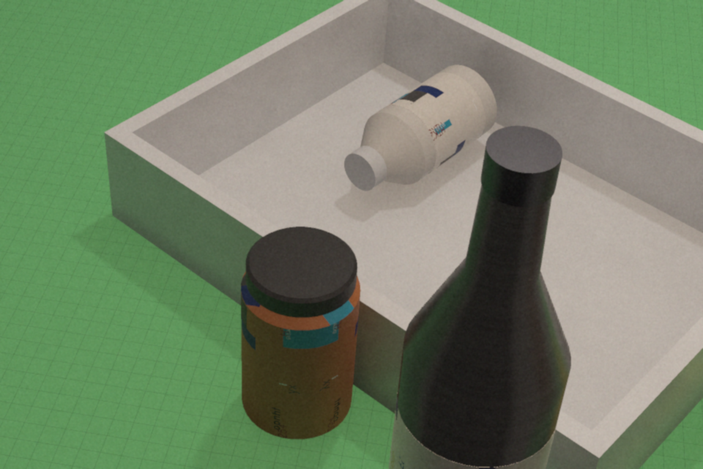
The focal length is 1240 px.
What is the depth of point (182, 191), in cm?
81.5
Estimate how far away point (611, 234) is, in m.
0.906
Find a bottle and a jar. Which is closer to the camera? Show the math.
Bottle: pixel (422, 129), depth ≈ 90.0 cm
Jar: pixel (299, 332), depth ≈ 68.4 cm
Compare the depths: 68.4 < 90.0
Answer: jar
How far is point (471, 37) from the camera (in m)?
0.973
